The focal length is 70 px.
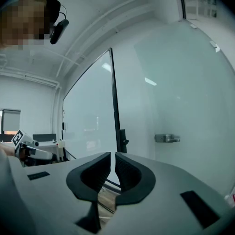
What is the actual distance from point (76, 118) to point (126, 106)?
0.55m

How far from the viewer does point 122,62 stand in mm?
851

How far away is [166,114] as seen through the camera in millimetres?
563

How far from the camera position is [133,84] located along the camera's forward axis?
765 millimetres

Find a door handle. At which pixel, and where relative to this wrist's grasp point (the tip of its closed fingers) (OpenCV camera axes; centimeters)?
[167,137], offset (45.0, 12.5, 42.4)

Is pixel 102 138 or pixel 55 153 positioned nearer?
pixel 102 138

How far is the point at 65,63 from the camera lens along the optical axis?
1.53 m

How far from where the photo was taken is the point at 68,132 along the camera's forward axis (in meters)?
0.74

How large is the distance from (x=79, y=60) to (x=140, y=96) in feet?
7.41

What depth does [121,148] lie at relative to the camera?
29.1 centimetres

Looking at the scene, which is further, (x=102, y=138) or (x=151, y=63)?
(x=151, y=63)

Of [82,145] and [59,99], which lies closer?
[82,145]

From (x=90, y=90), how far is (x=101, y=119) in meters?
0.25

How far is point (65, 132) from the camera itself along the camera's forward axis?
85.5cm

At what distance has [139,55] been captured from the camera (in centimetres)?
68.7

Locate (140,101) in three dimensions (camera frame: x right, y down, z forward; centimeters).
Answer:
(24.4, -17.4, 71.7)

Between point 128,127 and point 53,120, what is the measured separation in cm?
252.5

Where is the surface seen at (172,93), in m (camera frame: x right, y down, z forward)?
(0.497, -0.218, 0.525)
